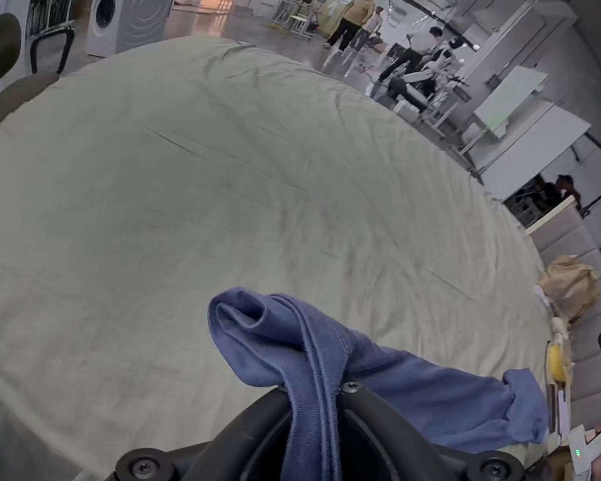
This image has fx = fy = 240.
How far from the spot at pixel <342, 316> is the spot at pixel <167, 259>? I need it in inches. About 7.6 in.
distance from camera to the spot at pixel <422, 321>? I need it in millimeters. Depth: 292 mm.
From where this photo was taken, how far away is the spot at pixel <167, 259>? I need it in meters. The depth is 0.213 m.
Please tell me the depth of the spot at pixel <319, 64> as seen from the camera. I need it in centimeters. Somewhere near 299.6 cm.
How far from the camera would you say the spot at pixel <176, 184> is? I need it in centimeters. Close to 26.5 cm.
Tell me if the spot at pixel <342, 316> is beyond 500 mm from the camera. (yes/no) No
